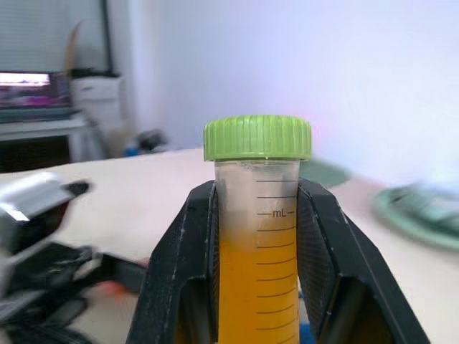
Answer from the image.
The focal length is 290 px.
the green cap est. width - 1.2 centimeters
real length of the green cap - 3.4 centimeters
